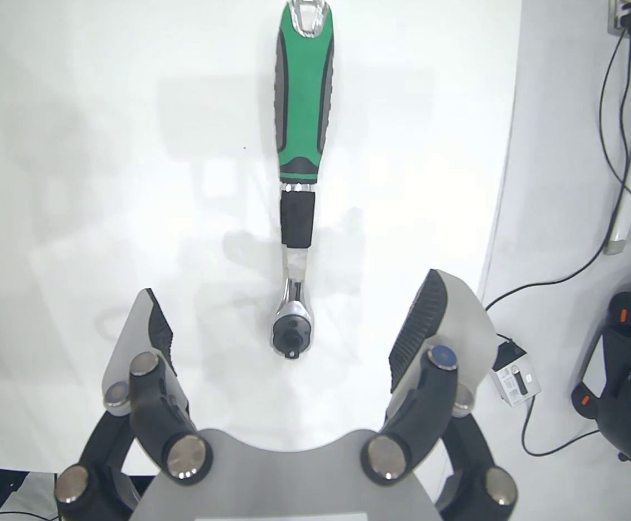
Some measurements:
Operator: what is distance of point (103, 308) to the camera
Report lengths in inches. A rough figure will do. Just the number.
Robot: 7
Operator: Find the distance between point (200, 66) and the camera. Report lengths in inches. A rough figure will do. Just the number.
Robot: 6
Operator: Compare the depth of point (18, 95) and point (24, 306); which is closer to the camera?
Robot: point (18, 95)
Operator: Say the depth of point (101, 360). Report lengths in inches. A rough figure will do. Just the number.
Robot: 8
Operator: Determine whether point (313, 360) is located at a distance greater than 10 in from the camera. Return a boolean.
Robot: false
